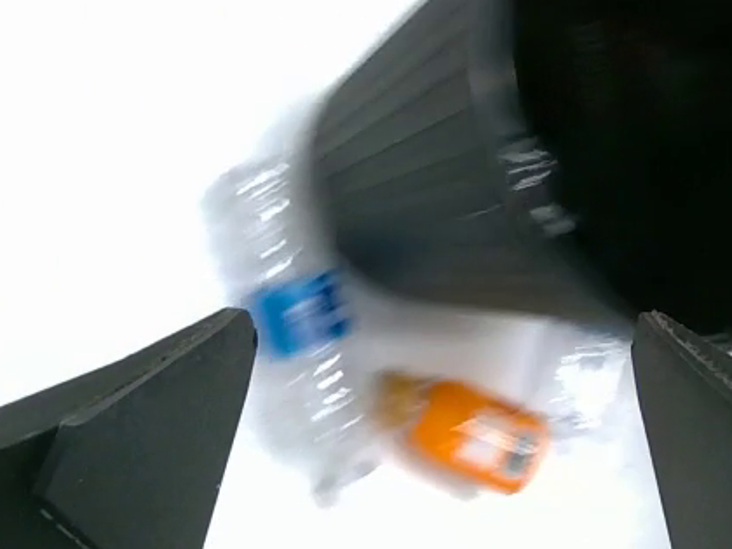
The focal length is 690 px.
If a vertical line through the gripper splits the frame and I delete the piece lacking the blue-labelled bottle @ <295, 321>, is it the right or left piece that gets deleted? right
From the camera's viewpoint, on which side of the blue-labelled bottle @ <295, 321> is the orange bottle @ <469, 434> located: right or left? right
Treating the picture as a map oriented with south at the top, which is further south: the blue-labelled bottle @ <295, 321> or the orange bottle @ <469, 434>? the blue-labelled bottle
